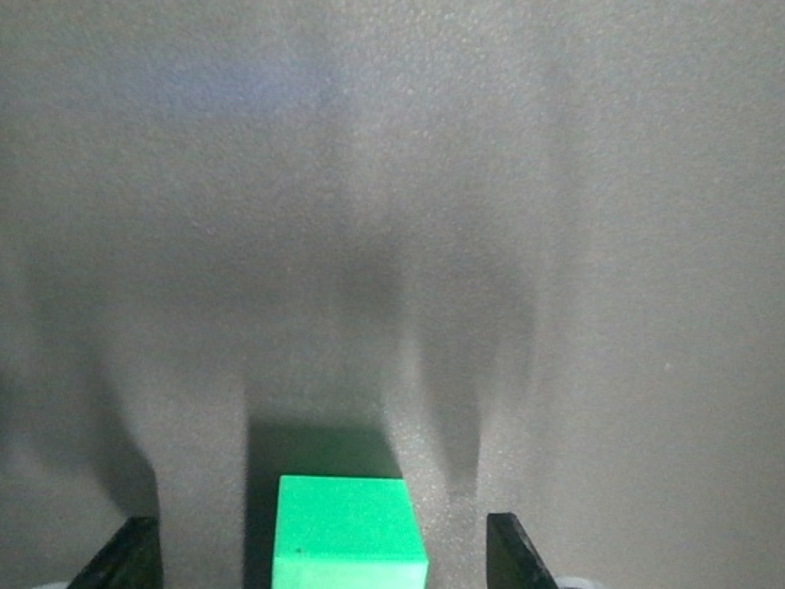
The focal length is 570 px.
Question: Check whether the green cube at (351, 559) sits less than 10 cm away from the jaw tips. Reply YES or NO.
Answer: YES

